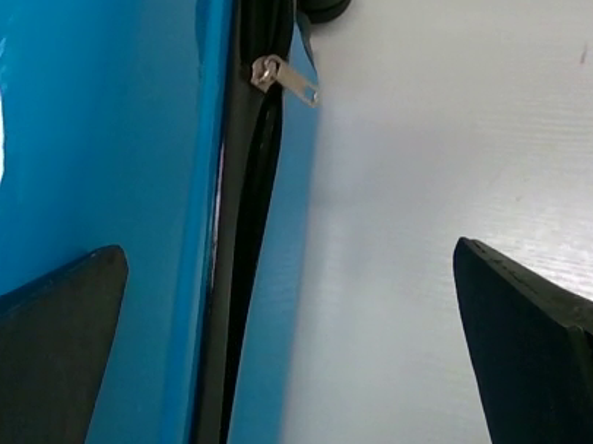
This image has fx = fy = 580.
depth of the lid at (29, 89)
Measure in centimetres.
It's about 13.9 cm away.

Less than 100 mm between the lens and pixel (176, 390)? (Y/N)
N

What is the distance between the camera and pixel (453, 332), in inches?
I'd say 12.2 in.

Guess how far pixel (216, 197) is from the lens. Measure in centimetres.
About 19.1 cm.

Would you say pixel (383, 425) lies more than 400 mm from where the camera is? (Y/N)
N

